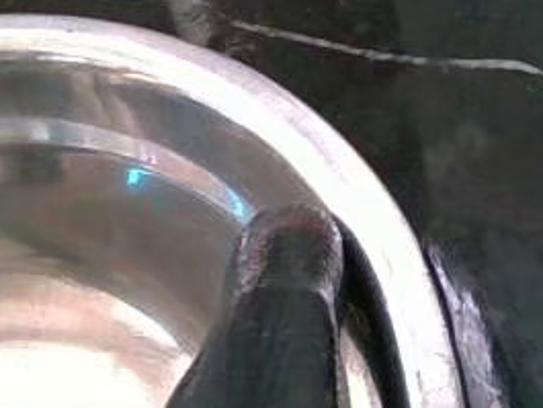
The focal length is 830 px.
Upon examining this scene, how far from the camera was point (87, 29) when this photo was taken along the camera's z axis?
13.4cm

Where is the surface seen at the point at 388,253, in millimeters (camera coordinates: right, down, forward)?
(14, 6, 97)

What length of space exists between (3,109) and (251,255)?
0.243 feet

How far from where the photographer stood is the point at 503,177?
0.556 feet

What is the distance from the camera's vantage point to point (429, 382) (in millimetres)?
81

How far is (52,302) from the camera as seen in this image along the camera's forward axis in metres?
0.148

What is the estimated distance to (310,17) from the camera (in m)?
0.230

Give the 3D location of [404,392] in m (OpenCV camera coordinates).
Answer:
(0.013, 0.019, 0.082)

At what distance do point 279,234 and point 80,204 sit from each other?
6.6 cm

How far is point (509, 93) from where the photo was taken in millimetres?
187

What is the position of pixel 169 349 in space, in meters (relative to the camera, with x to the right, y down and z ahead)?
(-0.017, 0.024, 0.138)

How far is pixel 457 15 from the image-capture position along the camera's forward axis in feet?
0.701

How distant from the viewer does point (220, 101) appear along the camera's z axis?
0.398 feet

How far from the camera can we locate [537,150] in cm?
17.2
